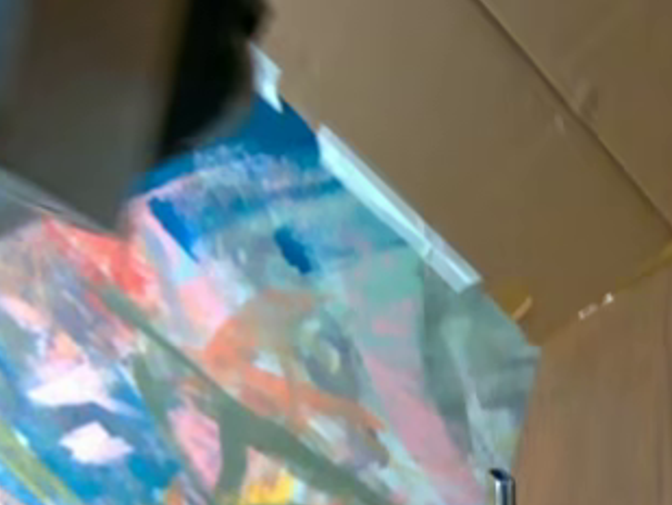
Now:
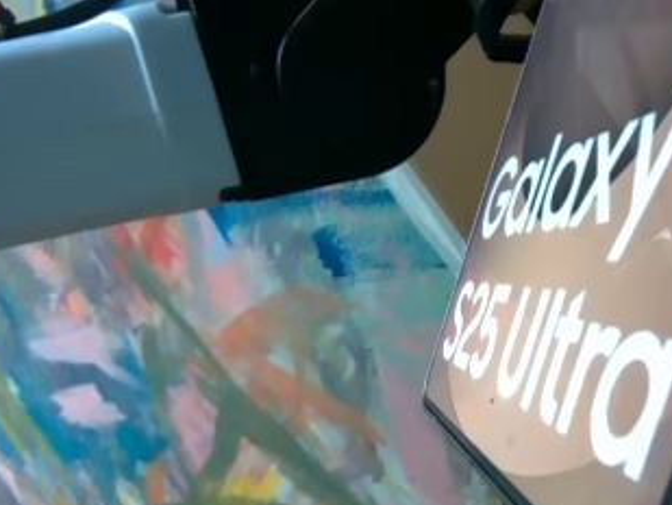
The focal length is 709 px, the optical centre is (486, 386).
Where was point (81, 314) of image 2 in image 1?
[70, 355]
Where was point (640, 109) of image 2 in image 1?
moved
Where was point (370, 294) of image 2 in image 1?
[339, 284]
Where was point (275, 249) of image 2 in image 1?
[240, 256]
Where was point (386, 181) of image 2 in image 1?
[330, 168]
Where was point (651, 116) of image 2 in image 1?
moved
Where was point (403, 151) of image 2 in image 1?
moved
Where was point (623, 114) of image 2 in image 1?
moved
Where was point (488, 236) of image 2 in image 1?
moved
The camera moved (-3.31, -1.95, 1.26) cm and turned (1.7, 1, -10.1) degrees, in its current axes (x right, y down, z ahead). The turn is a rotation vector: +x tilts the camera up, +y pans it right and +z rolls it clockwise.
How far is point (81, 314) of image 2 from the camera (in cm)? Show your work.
In image 1: (70, 355)
Lens distortion: small
Corrected for the turn = (70, 355) rotated by (-1.7, -1, 10.1) degrees = (64, 302)
Shift in x = 64 - 81 = -17 px
Pixels from centre = 64 - 486 = -422 px
Depth = (focal length · move right - pixels from centre · move ahead) / shift = (709 · (-3.31) - (-422) · 1.26) / (-17) = (-2346.79 - (-531.72)) / (-17) = -1815.07 / (-17) = 106.8 cm
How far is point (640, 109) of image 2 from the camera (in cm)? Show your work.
In image 1: it moved, so can't triangulate
Depth by eye ≈ 6.4 cm
